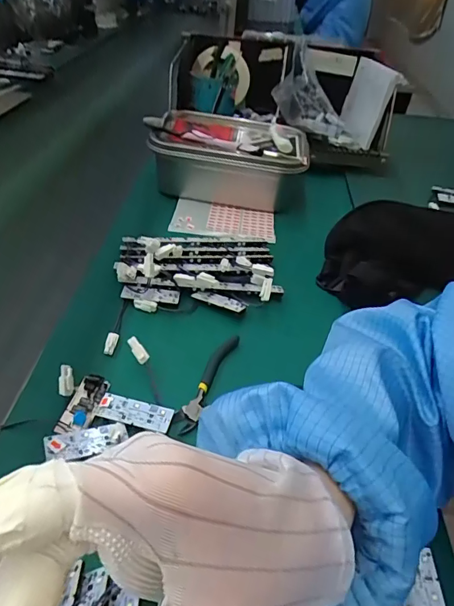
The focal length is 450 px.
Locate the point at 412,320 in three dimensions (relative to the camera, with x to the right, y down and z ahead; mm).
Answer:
(133, 13, 322)

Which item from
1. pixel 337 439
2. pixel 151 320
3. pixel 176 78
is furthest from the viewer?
pixel 176 78

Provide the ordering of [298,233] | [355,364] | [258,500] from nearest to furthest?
[258,500] → [355,364] → [298,233]

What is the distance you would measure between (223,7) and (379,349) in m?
1.224

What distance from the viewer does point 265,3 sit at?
172.4cm

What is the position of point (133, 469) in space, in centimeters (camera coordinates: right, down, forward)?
(-2.7, 4.9, 13.2)

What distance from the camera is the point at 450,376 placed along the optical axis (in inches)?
10.70

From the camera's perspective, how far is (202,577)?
0.431 ft

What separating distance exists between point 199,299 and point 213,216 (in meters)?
0.216

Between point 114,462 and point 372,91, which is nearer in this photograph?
point 114,462

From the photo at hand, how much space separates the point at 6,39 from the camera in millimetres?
881

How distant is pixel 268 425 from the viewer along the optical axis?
0.213m

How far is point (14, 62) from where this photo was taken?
43.12 inches

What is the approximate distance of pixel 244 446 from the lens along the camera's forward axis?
0.215 meters

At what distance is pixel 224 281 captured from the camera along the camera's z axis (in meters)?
0.549

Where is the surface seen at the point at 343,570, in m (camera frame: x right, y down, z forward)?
(0.042, 0.095, 0.160)

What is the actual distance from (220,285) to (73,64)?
122.5cm

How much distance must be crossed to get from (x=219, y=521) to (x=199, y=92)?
80.0cm

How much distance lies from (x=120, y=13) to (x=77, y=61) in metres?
0.507

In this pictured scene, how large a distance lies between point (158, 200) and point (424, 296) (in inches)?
16.77

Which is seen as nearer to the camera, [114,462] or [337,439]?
[114,462]

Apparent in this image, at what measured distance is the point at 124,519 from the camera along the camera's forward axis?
0.417 ft

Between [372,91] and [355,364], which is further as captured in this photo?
[372,91]
